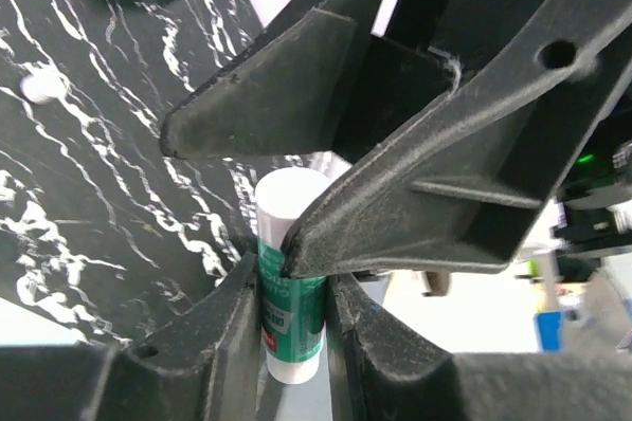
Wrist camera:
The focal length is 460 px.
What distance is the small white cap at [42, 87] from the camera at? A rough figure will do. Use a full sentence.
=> Relative to the camera, the small white cap at [42, 87] sits at a depth of 36 cm.
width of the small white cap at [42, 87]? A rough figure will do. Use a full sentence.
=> From the image, the width of the small white cap at [42, 87] is estimated at 3 cm.
